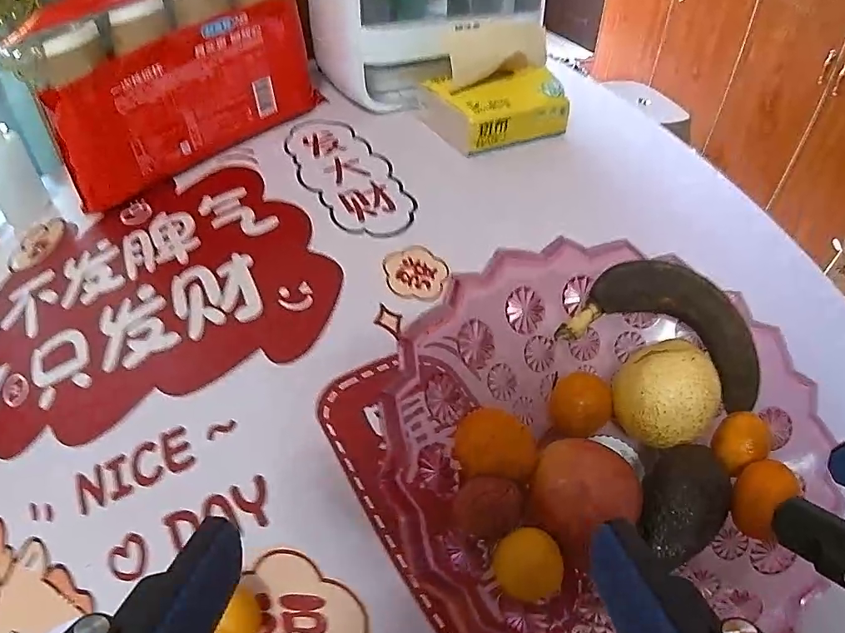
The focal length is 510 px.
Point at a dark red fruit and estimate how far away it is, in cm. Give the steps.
Location: (489, 508)
Edges: (451, 509), (524, 509)
Span in the image = 524 - 451 = 73 px
Physical span ≈ 3.4 cm
Distance = focal length × physical span / span in the image = 510 × 3.4 / 73 = 23.8 cm
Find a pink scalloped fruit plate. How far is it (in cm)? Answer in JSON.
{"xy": [480, 325], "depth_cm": 30.2}
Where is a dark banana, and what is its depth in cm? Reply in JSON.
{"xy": [705, 317], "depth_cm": 27.8}
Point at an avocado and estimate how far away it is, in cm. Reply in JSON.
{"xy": [684, 504], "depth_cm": 23.7}
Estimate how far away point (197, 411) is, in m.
0.326
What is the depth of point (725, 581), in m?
0.234
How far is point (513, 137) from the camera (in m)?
0.476
